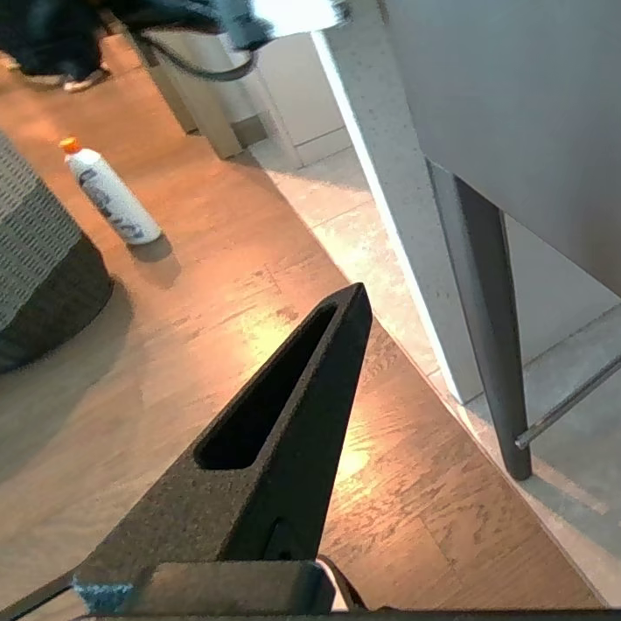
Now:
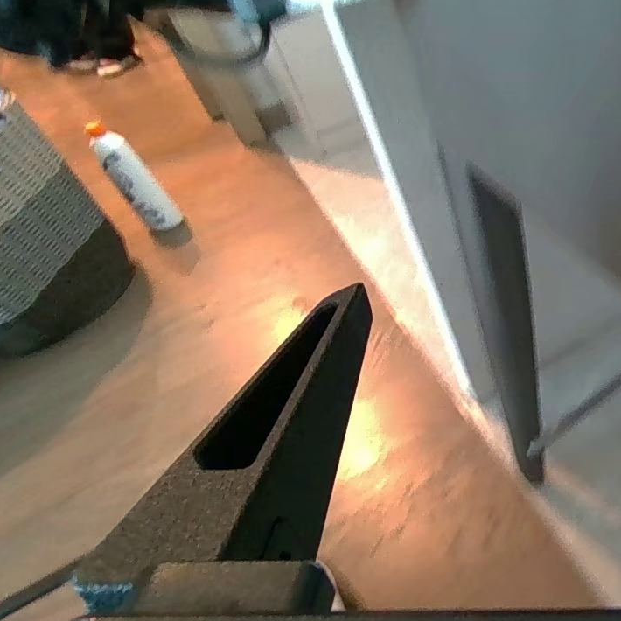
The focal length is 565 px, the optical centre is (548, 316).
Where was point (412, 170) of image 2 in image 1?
[397, 180]
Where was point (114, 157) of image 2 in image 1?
[90, 173]
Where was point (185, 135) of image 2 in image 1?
[159, 149]
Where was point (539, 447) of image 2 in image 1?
[524, 443]
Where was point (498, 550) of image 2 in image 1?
[488, 544]
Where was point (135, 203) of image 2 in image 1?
[112, 218]
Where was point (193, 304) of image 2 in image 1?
[175, 318]
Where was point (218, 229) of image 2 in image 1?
[197, 242]
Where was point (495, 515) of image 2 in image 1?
[484, 511]
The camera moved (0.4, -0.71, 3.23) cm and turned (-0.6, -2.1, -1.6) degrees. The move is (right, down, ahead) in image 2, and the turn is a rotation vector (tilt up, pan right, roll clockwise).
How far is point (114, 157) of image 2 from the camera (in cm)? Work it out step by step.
In image 1: (90, 173)
Lens distortion: too large to triangulate
Estimated depth ≈ 121.2 cm
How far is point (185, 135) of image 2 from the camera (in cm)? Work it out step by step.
In image 1: (159, 149)
Lens distortion: too large to triangulate
Estimated depth ≈ 174.2 cm
